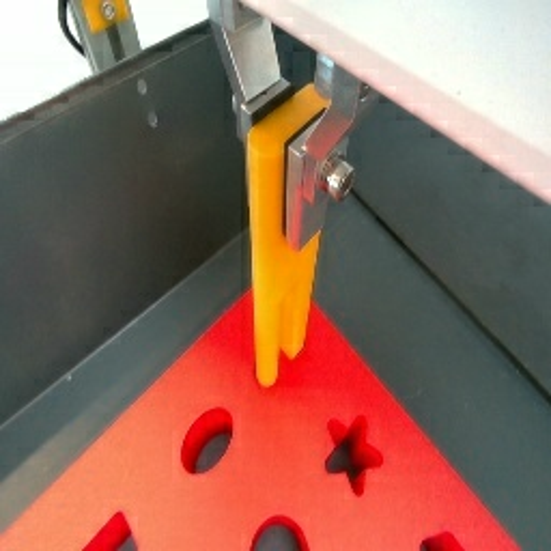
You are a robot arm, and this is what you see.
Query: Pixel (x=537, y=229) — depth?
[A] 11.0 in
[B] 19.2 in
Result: A
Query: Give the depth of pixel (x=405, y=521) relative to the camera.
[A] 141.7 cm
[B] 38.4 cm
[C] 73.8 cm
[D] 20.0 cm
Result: D
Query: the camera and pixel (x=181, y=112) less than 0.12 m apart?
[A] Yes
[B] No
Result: B
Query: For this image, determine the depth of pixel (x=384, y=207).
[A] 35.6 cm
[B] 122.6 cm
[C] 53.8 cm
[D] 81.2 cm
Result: A
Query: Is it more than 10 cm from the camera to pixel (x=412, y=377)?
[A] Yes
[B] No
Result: A
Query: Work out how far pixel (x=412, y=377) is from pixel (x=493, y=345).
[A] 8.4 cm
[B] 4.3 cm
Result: A
